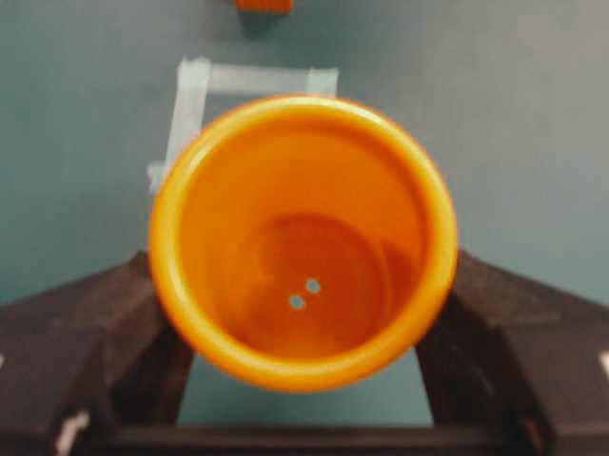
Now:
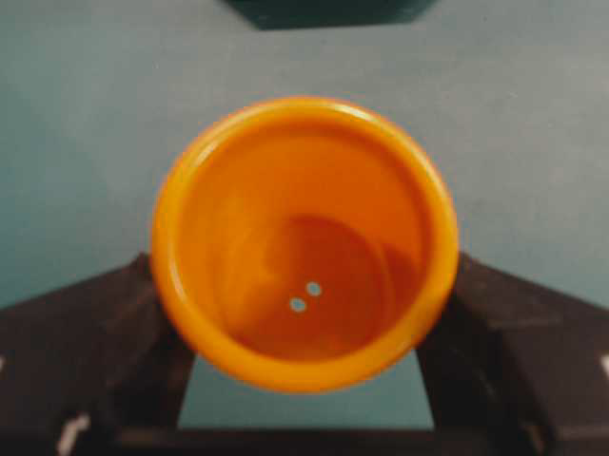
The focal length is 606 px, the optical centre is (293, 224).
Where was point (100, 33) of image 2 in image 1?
out of view
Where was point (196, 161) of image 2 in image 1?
moved
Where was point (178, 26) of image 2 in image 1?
out of view
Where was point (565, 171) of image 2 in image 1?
out of view
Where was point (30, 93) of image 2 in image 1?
out of view
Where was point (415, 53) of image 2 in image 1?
out of view
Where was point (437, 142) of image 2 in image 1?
out of view
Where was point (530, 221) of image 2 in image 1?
out of view
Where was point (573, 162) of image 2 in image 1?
out of view
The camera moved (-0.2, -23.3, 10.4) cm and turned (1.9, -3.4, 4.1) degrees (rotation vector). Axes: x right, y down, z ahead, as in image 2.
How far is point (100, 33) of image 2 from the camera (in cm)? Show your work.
Same point in image 1: out of view, so can't triangulate
Depth by eye ~ 23.8 cm
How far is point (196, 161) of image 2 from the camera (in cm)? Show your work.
Same point in image 1: it moved, so can't triangulate
Depth by eye ~ 11.3 cm
